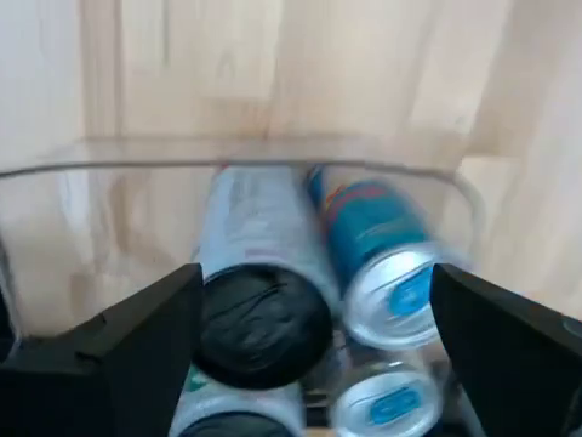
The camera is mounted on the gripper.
Input: Which is closer to where the photo was taken from, the silver-blue cans seen at (371, 262) or the point at (471, 174)?
Output: the silver-blue cans seen at (371, 262)
Input: What is the distance between the silver-blue cans seen at (371, 262) and the point at (133, 350), measured point to point?
Output: 11.7 cm
Input: i need the depth for the point at (204, 95)
Output: 25.4 cm
Input: the camera and the point at (44, 295) more than 40 cm apart? (Y/N)
Output: N
Input: Between the point at (204, 95) and the point at (44, 295), what's the distance?
Output: 20.5 cm
Input: Is the gap between the camera and the point at (40, 68) smaller than 20 cm? (Y/N)
Output: N
